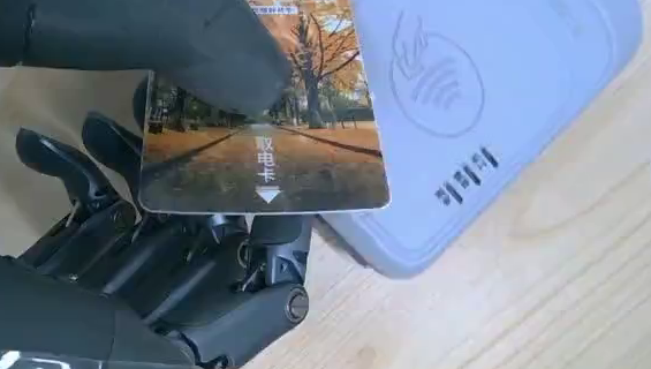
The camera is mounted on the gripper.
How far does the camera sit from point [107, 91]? 157 mm
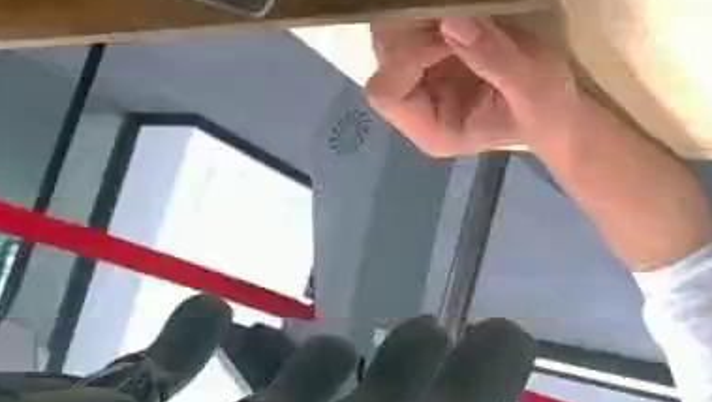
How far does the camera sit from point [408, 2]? 149 mm
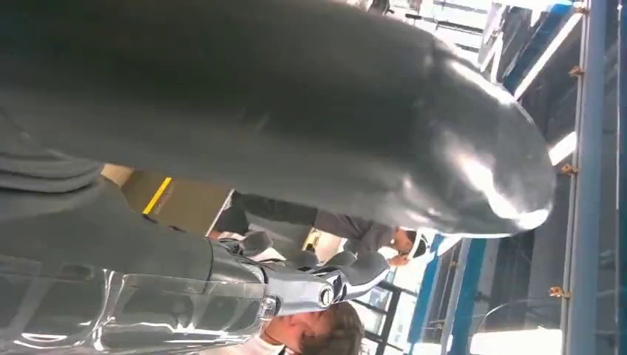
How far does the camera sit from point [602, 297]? 1943 mm
